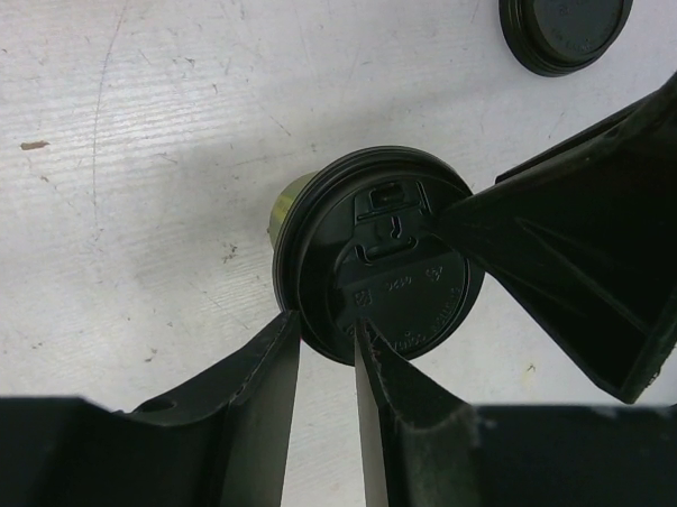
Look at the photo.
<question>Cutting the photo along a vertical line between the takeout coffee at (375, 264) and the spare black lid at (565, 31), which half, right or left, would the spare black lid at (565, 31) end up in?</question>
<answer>Right.</answer>
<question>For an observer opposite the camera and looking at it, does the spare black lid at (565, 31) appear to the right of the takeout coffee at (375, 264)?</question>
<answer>No.</answer>
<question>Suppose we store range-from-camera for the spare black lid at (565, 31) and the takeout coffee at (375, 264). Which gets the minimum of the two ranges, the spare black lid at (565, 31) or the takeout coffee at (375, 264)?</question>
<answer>The takeout coffee.</answer>
